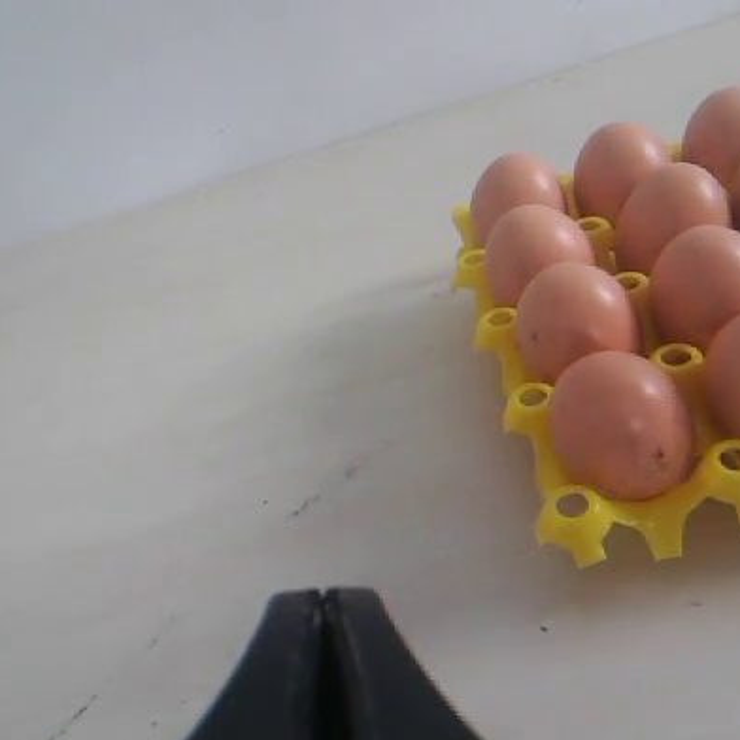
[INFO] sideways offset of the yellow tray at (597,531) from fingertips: 8.5 cm to the right
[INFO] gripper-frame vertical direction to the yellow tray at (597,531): down
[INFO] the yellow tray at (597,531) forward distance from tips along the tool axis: 14.8 cm
